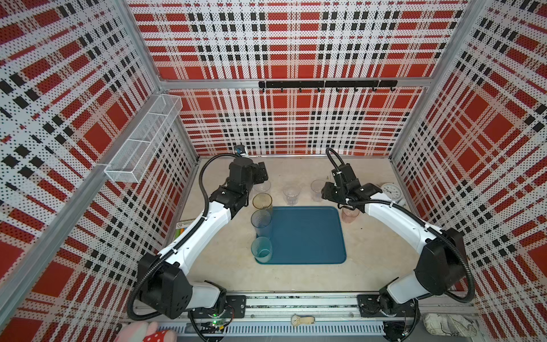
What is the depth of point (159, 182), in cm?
93.7
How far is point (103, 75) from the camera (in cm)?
65.4
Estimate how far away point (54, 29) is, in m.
0.52
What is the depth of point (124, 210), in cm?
72.8
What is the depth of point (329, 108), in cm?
104.1
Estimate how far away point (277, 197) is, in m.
1.04
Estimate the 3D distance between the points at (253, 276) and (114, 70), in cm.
88.0
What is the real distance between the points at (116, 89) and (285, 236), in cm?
82.1
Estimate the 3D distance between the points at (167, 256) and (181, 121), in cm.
83.5
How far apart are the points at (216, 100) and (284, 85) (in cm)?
33.6
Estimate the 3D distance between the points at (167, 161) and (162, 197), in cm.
17.3
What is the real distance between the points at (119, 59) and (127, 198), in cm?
48.4
